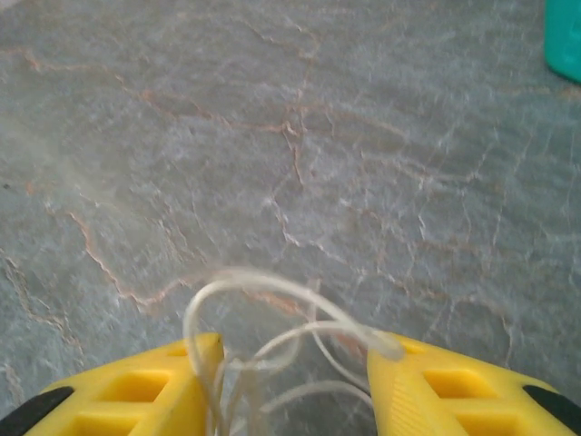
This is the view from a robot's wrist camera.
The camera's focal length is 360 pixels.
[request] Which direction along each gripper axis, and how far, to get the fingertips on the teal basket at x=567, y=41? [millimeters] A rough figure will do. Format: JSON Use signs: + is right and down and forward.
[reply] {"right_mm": 125, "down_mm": -73, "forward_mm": 111}
